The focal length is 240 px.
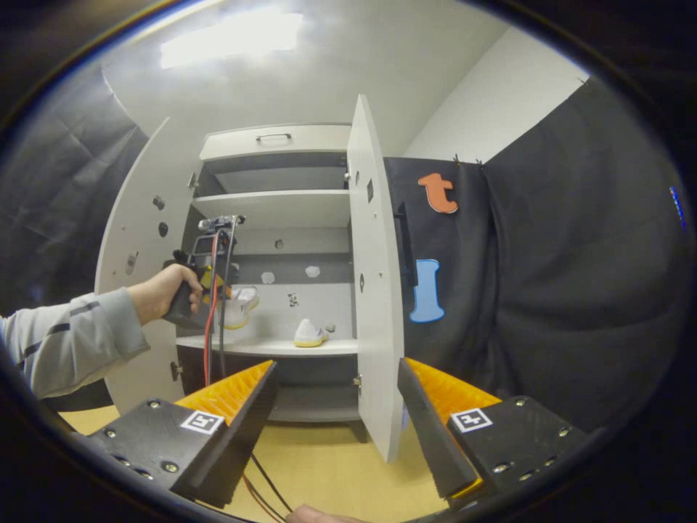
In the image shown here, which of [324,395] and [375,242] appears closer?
[375,242]

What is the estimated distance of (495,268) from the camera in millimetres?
1052

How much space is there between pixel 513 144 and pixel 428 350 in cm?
132.2

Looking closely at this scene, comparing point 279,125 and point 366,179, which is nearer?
point 366,179

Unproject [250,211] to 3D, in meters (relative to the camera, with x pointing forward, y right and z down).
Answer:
(0.698, -0.320, -0.190)

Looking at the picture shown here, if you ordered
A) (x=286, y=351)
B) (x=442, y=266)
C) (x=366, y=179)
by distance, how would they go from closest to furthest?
(x=366, y=179) → (x=286, y=351) → (x=442, y=266)

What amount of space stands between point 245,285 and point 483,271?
1.08 metres

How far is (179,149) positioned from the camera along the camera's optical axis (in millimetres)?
444

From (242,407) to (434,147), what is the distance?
2.31 m

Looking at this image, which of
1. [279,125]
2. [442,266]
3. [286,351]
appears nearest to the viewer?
[286,351]

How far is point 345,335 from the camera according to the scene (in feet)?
2.57

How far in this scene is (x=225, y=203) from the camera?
627 millimetres

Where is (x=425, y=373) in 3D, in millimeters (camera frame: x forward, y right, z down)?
(119, 47, 75)

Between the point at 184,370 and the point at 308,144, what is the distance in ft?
2.76

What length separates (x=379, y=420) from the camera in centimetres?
29.0

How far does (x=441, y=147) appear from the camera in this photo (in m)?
1.71

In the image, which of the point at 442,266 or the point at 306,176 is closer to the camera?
the point at 306,176

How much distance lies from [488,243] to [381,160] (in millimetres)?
1019

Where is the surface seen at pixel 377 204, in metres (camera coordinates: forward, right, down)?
(0.336, 0.043, -0.096)

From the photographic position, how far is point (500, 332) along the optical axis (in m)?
0.97

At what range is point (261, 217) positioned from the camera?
754 millimetres

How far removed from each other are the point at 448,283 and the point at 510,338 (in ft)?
1.57

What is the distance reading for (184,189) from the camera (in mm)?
511
